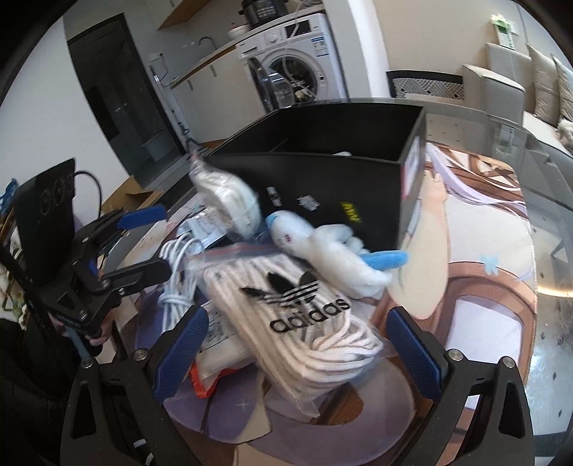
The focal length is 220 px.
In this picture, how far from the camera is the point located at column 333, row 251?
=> 0.116 m
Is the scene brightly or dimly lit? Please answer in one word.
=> Brightly
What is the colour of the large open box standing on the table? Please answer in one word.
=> Black
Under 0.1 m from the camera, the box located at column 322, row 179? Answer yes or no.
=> no
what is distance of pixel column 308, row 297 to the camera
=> 0.110 m
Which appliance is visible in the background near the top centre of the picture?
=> Washing machine
